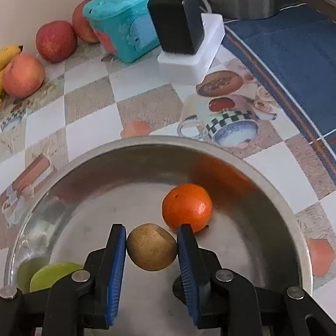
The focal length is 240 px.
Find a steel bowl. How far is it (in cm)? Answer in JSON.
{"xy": [278, 214], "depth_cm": 13.3}
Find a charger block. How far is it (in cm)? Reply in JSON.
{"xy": [181, 19], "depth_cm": 18.6}
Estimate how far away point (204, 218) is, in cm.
15.4
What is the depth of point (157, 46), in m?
0.293
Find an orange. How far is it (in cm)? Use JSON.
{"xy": [187, 208], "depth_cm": 15.5}
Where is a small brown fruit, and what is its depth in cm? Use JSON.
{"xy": [152, 247], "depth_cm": 11.0}
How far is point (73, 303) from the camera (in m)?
0.065
